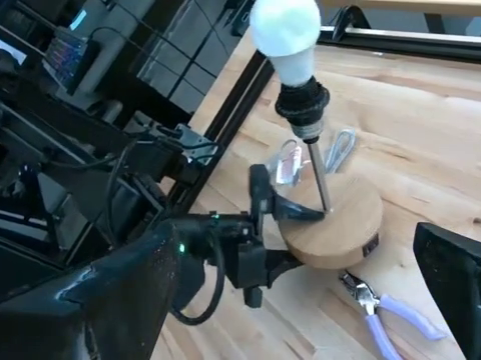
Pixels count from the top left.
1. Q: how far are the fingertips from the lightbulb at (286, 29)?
~7.9 inches.
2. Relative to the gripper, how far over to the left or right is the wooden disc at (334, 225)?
2.8 inches right.
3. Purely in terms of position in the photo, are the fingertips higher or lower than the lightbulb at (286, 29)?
Lower.
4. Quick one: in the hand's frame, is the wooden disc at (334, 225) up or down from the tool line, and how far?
5.7 inches down.
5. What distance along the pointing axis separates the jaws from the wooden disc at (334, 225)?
~11.0 inches.
